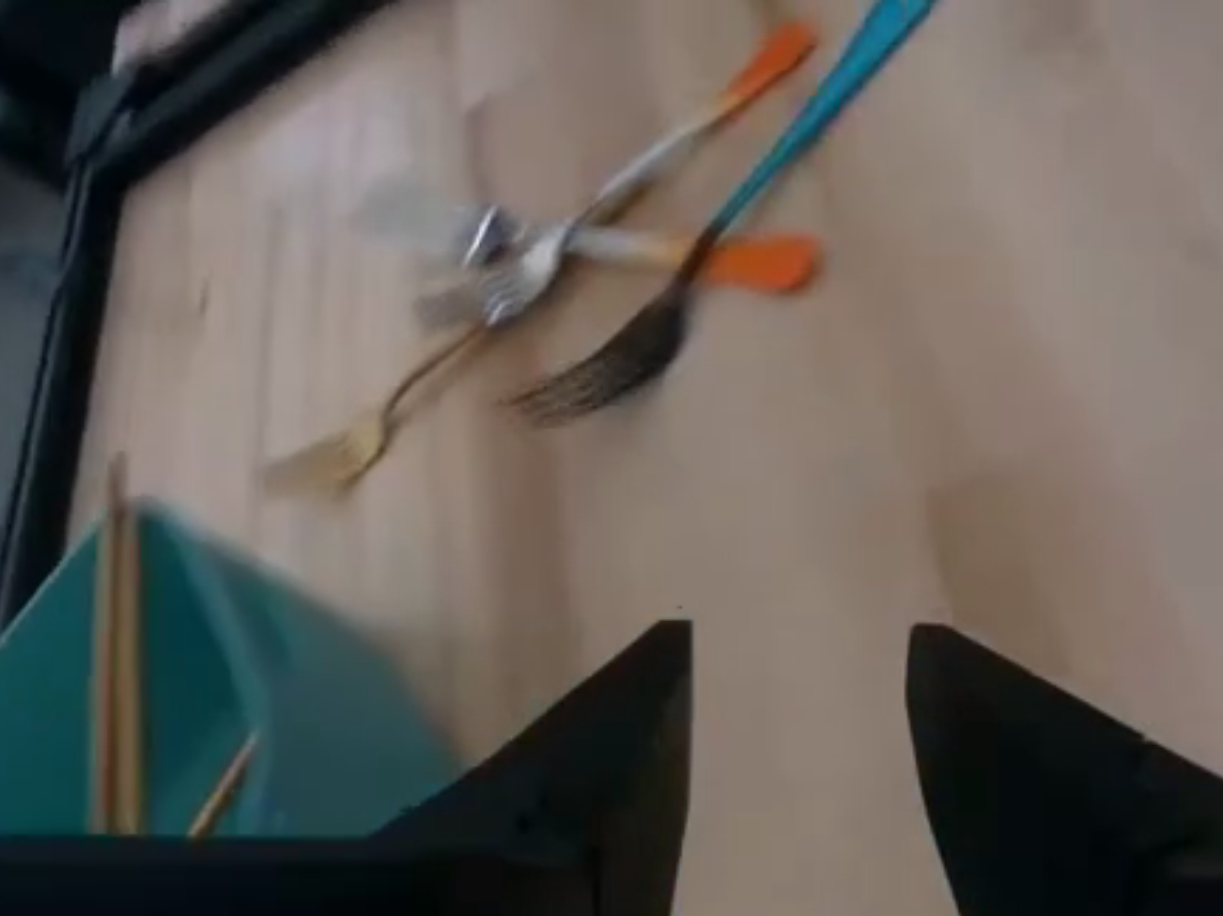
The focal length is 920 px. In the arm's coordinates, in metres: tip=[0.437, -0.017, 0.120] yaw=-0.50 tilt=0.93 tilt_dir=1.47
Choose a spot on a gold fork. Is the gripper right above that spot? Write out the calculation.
Gold fork: at (322, 469)
Where the gripper would land: (1025, 821)
Offset right in the image ≈ -0.242 m
Offset up in the image ≈ 0.146 m
Image right, in the arm's axes = (cos(yaw), sin(yaw)) = (cos(-0.50), sin(-0.50)) = (0.878, -0.479)
Image up, in the arm's axes = (-sin(yaw), cos(yaw)) = (0.479, 0.878)
Move = offset right · image right + offset up · image up = -0.242 · (0.878, -0.479) + 0.146 · (0.479, 0.878) = (-0.143, 0.244) m
New position = tip + move = (0.437, -0.017) + (-0.143, 0.244) = (0.294, 0.227) m
Length of the move = √((-0.143)² + 0.244²) = 0.283 m
Lined up (within 0.02 m)? 0.283 ≥ 0.02, so no
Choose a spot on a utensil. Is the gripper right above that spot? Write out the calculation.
Utensil: at (635, 356)
Where the gripper would land: (1025, 821)
Offset right in the image ≈ -0.102 m
Offset up in the image ≈ 0.153 m
Image right, in the arm's axes = (cos(yaw), sin(yaw)) = (cos(-0.50), sin(-0.50)) = (0.878, -0.479)
Image up, in the arm's axes = (-sin(yaw), cos(yaw)) = (0.479, 0.878)
Move = offset right · image right + offset up · image up = -0.102 · (0.878, -0.479) + 0.153 · (0.479, 0.878) = (-0.016, 0.183) m
New position = tip + move = (0.437, -0.017) + (-0.016, 0.183) = (0.421, 0.166) m
Length of the move = √((-0.016)² + 0.183²) = 0.184 m
Lined up (within 0.02 m)? 0.184 ≥ 0.02, so no
